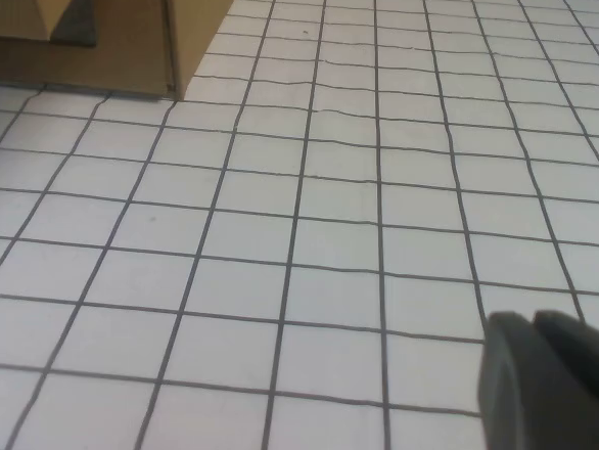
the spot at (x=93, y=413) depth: 24.6 cm
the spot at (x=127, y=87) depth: 42.5 cm
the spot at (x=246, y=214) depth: 34.4 cm
